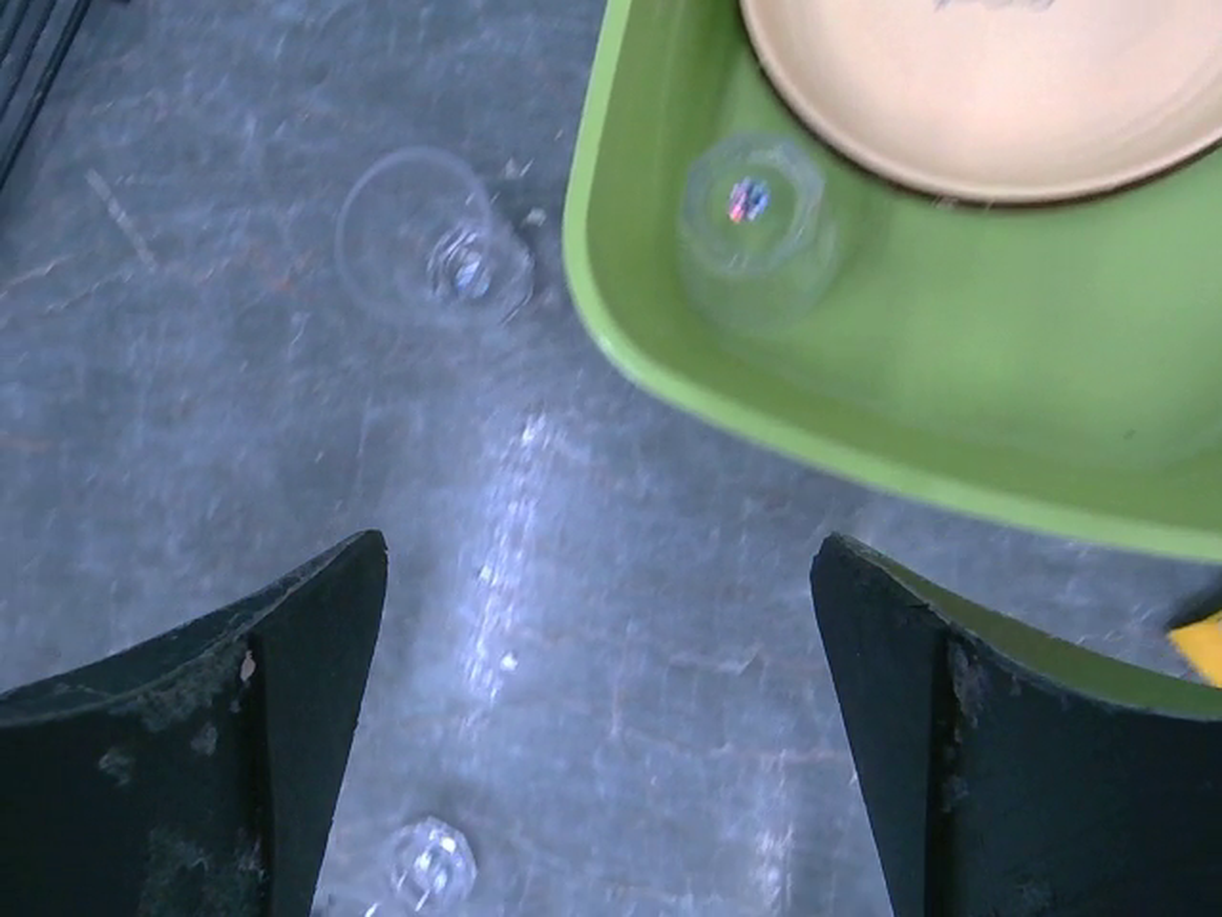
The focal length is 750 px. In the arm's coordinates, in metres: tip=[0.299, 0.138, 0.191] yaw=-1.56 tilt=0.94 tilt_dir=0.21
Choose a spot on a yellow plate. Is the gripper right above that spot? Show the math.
Yellow plate: at (969, 100)
Where the gripper would land: (702, 513)
Error right in the image ≈ 0.105 m
Error up in the image ≈ 0.156 m
Image right, in the arm's axes = (cos(yaw), sin(yaw)) = (cos(-1.56), sin(-1.56)) = (0.011, -1.000)
Image up, in the arm's axes = (-sin(yaw), cos(yaw)) = (1.000, 0.011)
Move = error right · image right + error up · image up = 0.105 · (0.011, -1.000) + 0.156 · (1.000, 0.011) = (0.157, -0.103) m
Target = tip + move = (0.299, 0.138) + (0.157, -0.103) = (0.456, 0.035) m
Distance to move = √(0.157² + (-0.103)²) = 0.188 m
Lined up (within 0.02 m)? 0.188 ≥ 0.02, so no
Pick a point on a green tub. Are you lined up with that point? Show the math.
Green tub: at (999, 363)
Where the gripper would land: (702, 513)
Error right in the image ≈ 0.118 m
Error up in the image ≈ 0.059 m
Image right, in the arm's axes = (cos(yaw), sin(yaw)) = (cos(-1.56), sin(-1.56)) = (0.011, -1.000)
Image up, in the arm's axes = (-sin(yaw), cos(yaw)) = (1.000, 0.011)
Move = error right · image right + error up · image up = 0.118 · (0.011, -1.000) + 0.059 · (1.000, 0.011) = (0.060, -0.117) m
Target = tip + move = (0.299, 0.138) + (0.060, -0.117) = (0.359, 0.021) m
Distance to move = √(0.060² + (-0.117)²) = 0.131 m
Lined up (within 0.02 m)? 0.131 ≥ 0.02, so no
